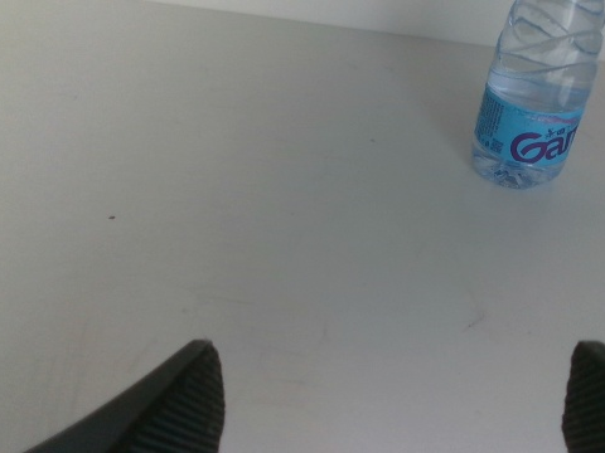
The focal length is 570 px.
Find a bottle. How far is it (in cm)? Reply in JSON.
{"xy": [542, 69], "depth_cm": 34.8}
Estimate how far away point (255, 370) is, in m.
0.265
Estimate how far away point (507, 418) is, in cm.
26.0
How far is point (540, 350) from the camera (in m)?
0.293
